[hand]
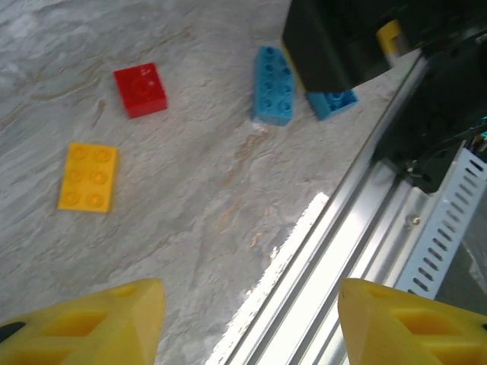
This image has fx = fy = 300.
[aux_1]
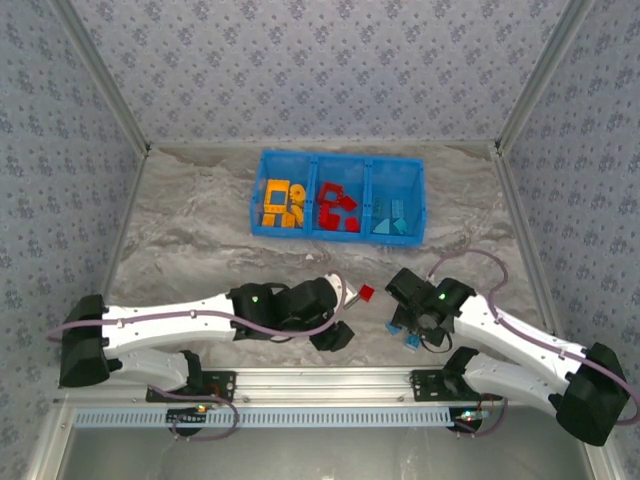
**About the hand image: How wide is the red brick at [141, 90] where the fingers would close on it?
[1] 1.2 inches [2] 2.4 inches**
[1] 1.2 inches

